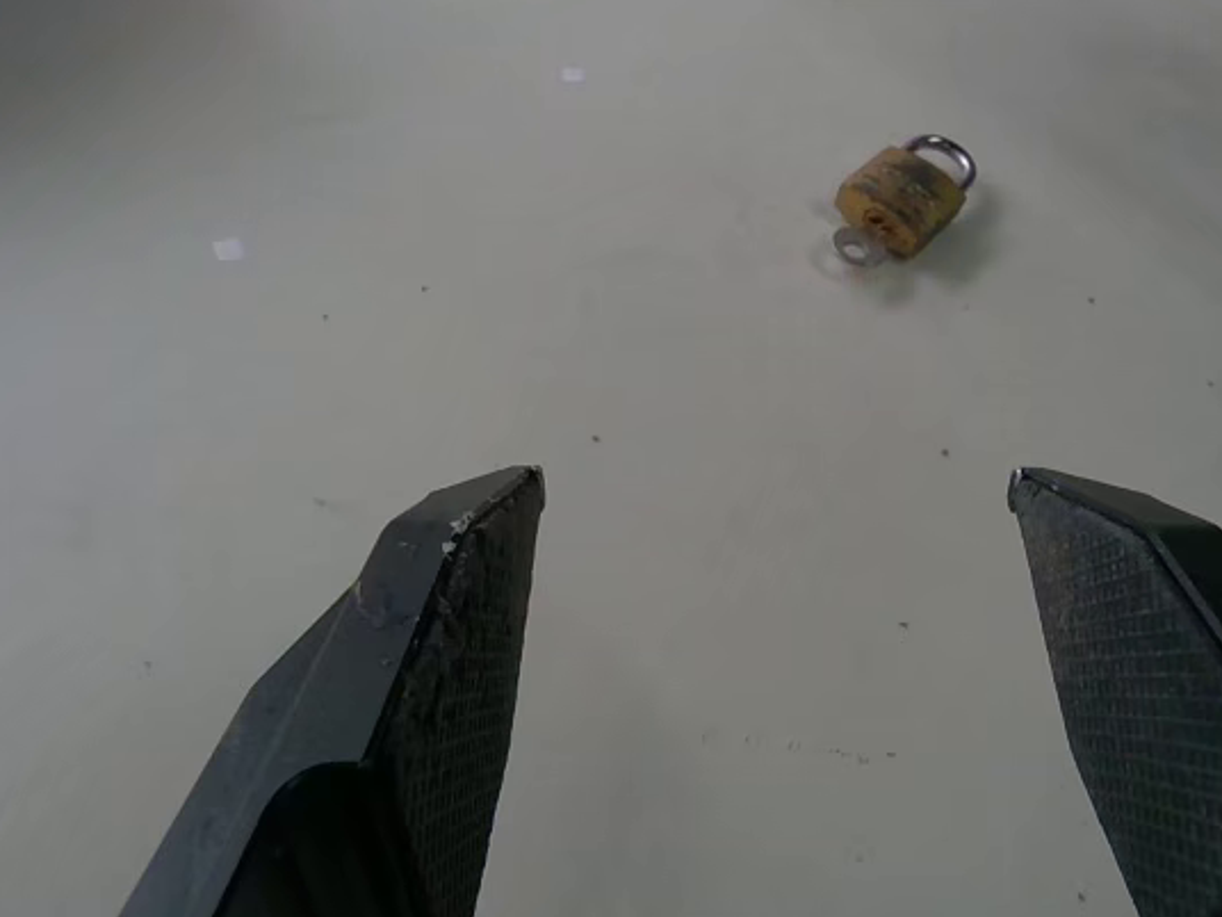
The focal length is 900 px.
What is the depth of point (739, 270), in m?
0.20
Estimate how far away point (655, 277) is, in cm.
19.3
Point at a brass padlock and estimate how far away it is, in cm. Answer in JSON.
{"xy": [894, 206], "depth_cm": 20.5}
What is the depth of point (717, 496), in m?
0.16
